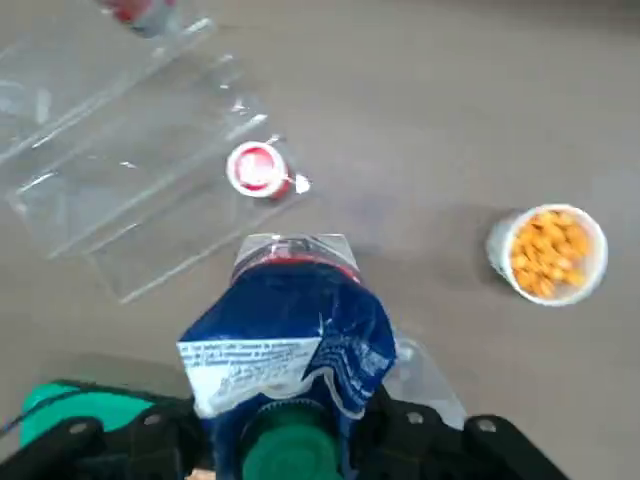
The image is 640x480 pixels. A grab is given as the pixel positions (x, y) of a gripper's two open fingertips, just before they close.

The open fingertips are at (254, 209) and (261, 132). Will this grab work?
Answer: Yes

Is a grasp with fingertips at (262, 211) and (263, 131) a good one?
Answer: Yes

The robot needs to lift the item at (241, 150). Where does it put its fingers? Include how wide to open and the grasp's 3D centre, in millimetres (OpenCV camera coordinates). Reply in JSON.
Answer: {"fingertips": [[247, 203], [275, 139]], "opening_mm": 75, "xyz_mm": [-67, -78, 418]}

